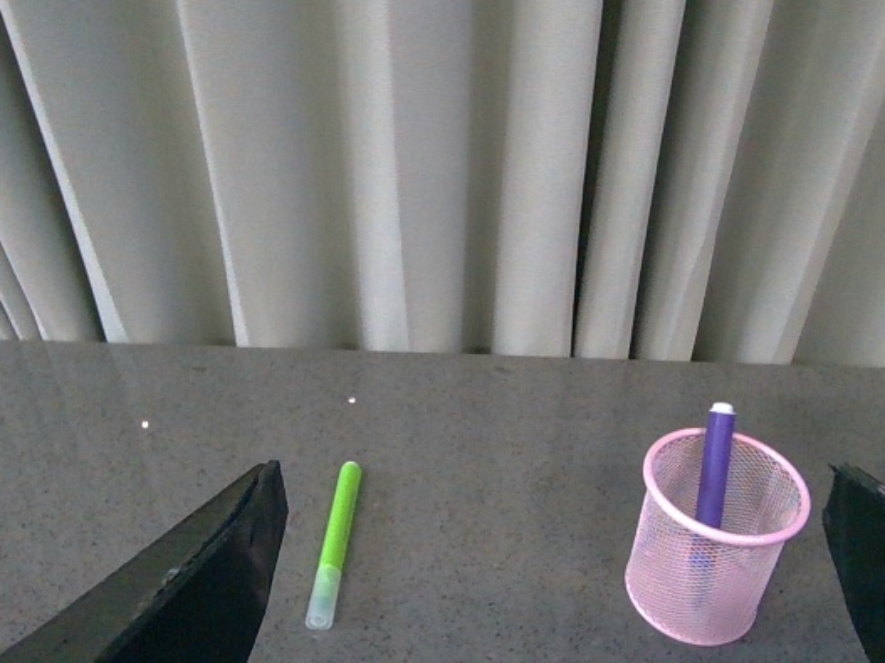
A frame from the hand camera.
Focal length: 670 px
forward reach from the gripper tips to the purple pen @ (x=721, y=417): 25 centimetres.
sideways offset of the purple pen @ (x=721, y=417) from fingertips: Right: 13 centimetres.
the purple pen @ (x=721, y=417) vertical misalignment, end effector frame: Down: 16 centimetres.
